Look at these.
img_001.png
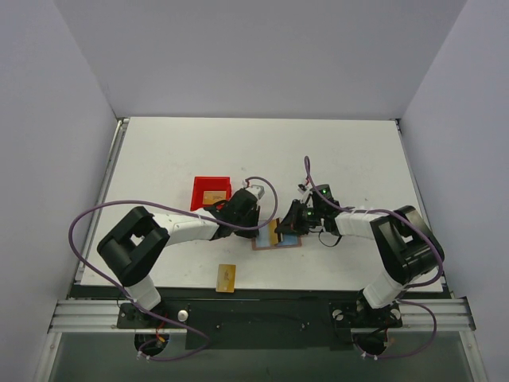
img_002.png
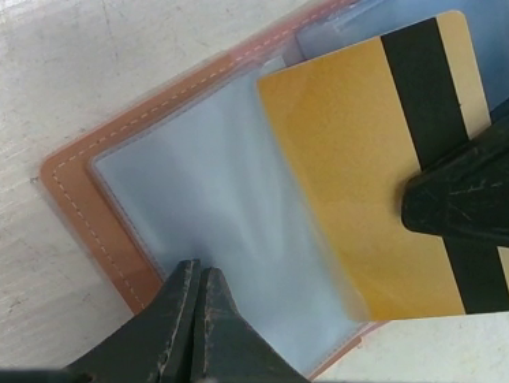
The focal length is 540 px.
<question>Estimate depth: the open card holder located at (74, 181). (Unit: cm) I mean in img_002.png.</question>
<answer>14 cm</answer>
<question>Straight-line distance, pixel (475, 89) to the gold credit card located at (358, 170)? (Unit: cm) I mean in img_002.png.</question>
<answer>3 cm</answer>
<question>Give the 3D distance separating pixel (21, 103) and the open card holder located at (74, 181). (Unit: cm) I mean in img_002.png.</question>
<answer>2 cm</answer>
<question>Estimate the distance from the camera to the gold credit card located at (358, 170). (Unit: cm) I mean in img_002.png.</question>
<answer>15 cm</answer>
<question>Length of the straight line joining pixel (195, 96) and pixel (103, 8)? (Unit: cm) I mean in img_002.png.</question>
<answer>3 cm</answer>
